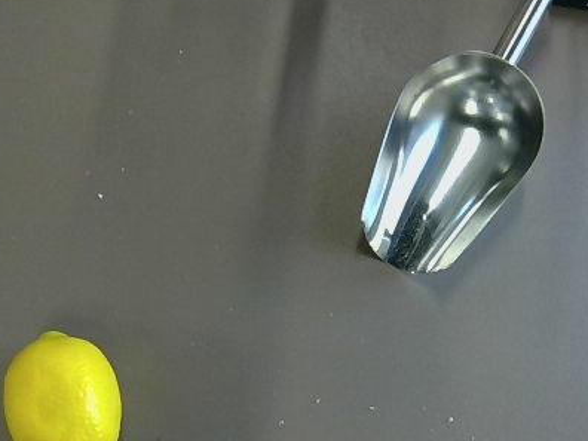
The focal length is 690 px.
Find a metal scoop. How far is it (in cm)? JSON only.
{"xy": [452, 167], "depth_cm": 45.1}
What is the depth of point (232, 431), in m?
0.440
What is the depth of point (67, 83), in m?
0.486
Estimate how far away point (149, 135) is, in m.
0.480
